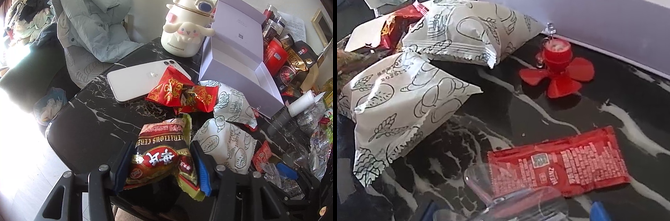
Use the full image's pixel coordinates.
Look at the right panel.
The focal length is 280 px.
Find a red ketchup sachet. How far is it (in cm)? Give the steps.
Pixel: (562, 166)
Edge pixels: (491, 183), (621, 154)
Apparent size = √((621 − 491)² + (183 − 154)²) = 133 px
Real size ≈ 7.8 cm
Distance from the camera = focal length × real size ÷ apparent size = 280 × 7.8 ÷ 133 = 16.4 cm
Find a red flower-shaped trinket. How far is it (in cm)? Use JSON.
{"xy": [558, 70], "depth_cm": 19.6}
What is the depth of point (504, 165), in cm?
16.0
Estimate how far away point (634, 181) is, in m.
0.148
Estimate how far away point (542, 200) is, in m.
0.140
